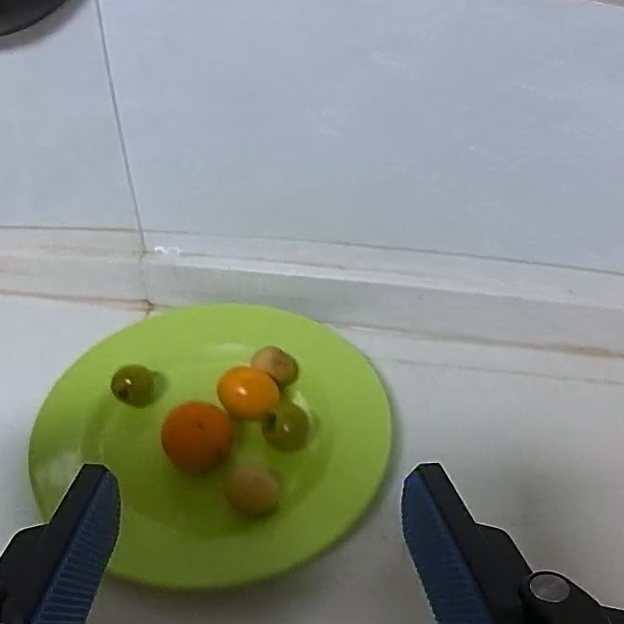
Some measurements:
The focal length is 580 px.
**Question:** Placing ten identical items end to end, which would make the shorter row: ten of the plate at column 183, row 538 or the small orange at column 197, row 428?
**Answer:** the small orange

**Question:** If an opening were sized for the small orange at column 197, row 428 but the plate at column 183, row 538 needed to pass through, would it be too wide or too narrow?
**Answer:** too narrow

